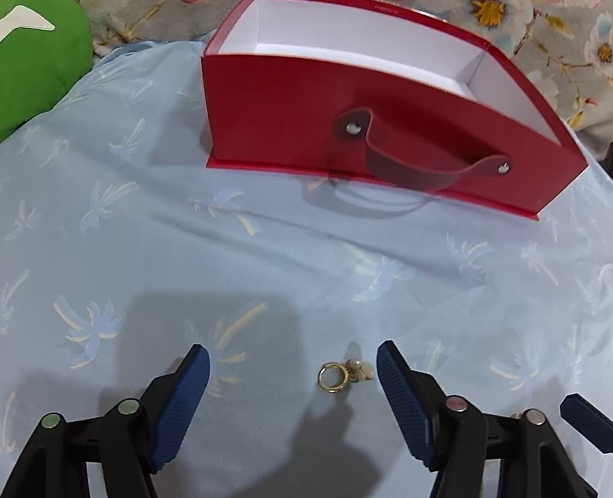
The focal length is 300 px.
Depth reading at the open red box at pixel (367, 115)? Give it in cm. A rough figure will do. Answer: ~16 centimeters
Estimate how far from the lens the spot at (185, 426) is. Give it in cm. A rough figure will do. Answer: ~8 centimeters
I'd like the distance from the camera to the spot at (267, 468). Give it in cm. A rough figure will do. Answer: ~10 centimeters
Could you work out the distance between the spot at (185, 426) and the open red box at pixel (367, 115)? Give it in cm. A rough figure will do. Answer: ~18 centimeters
